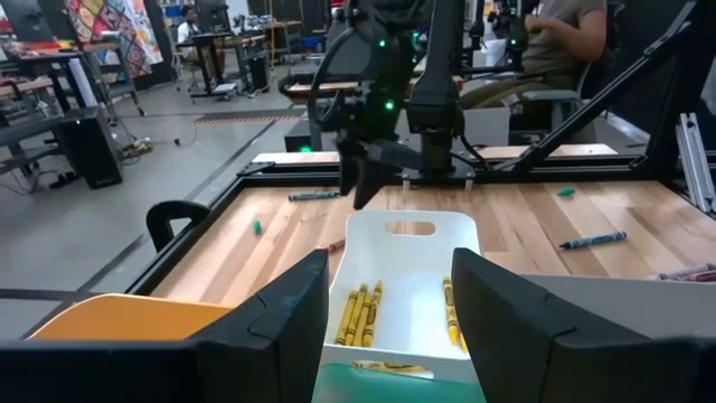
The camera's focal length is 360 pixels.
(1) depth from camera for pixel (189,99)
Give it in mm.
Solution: It's about 5591 mm away.
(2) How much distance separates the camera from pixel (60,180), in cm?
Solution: Maybe 317.4 cm.
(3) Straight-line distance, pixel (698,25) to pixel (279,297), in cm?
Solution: Around 69.4 cm.
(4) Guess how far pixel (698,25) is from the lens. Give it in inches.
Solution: Around 19.5 in.
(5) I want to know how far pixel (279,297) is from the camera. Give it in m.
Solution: About 0.072 m from the camera.
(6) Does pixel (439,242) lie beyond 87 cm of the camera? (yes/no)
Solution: No
